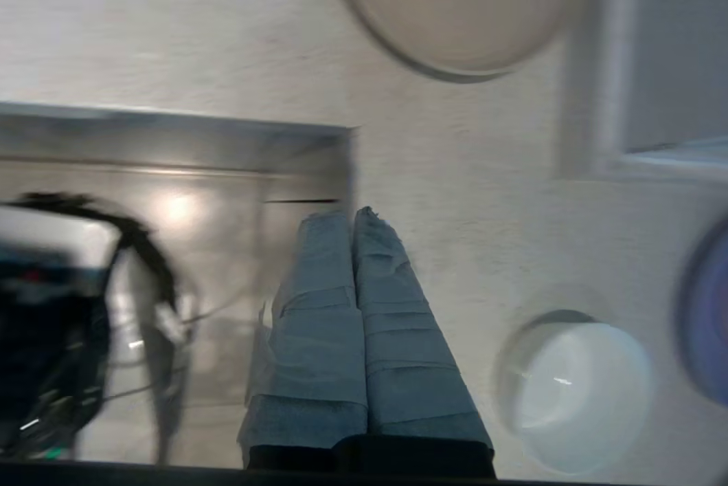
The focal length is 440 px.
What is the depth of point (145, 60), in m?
0.293
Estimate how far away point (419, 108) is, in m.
0.337
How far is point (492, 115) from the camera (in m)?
0.350
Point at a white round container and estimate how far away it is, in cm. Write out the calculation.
Position in the image: (577, 396)
Edge pixels: (520, 330), (630, 446)
Size in the image = √((630 − 520)² + (446 − 330)²) = 160 px
True size ≈ 13.8 cm
Distance = focal length × true size ÷ size in the image = 440 × 13.8 ÷ 160 = 38.0 cm
